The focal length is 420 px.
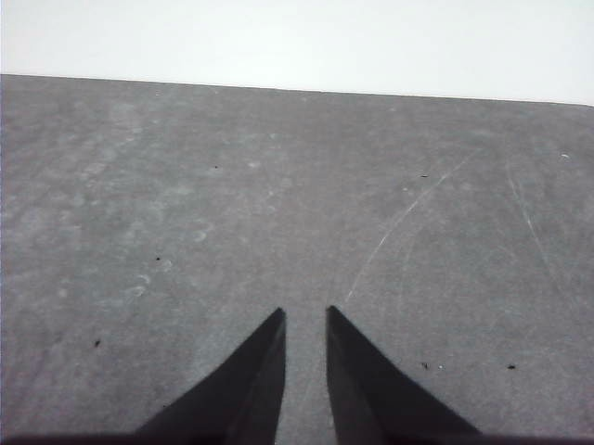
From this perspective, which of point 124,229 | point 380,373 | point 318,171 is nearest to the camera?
point 380,373

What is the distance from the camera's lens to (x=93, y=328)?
0.858ft

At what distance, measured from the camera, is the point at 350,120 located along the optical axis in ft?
1.967

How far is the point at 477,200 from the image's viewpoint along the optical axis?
1.401 feet

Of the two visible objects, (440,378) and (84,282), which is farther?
(84,282)

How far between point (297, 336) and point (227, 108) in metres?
0.428

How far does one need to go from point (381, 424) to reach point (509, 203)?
16.21 inches

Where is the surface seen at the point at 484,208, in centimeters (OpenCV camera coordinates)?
(17.9, -1.3, 41.7)

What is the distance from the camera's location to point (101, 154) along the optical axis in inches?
18.03

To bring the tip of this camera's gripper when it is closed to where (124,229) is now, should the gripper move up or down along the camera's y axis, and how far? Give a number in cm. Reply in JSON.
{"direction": "up", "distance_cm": 2.3}

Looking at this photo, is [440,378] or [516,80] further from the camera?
[516,80]

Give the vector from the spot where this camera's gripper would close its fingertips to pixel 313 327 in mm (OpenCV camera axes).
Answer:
(5, 40, 150)

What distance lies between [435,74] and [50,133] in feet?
1.839

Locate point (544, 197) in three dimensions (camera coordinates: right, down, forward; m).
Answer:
(0.252, -0.025, 0.442)

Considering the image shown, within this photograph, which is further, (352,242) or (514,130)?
(514,130)

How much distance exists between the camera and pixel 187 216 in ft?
1.216

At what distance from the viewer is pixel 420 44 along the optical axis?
65.4 centimetres

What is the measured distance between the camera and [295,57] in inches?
26.15

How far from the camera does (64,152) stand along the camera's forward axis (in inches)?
17.97

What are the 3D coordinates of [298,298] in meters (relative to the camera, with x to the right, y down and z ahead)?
(-0.004, 0.054, 0.295)

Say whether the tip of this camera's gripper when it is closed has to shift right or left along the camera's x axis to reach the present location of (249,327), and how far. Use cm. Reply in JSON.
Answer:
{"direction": "left", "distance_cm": 3.7}

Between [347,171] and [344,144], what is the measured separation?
75mm

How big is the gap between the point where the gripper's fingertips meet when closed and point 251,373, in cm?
4.0

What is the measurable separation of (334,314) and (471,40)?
66.5 centimetres

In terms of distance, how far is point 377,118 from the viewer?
61.5cm

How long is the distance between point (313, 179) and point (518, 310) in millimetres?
229

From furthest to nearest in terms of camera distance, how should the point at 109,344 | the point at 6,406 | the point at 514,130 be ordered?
the point at 514,130 → the point at 109,344 → the point at 6,406
